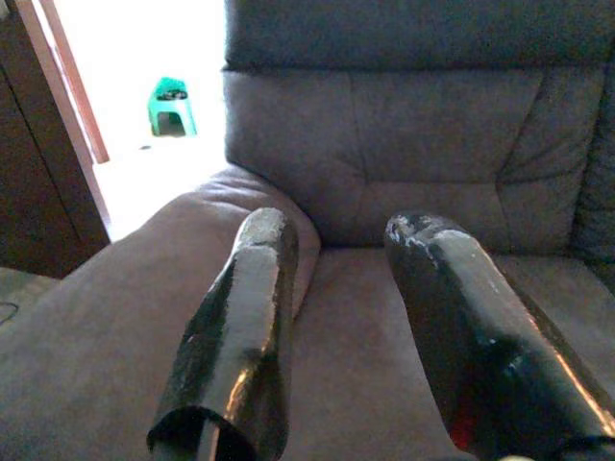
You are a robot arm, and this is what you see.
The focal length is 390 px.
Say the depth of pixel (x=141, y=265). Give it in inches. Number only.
18.5
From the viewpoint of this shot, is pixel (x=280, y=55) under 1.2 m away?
Yes.
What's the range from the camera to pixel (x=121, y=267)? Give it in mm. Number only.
466
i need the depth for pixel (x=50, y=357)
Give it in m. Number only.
0.354
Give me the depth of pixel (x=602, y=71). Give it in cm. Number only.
62.5
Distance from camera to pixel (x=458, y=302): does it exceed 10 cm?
No.
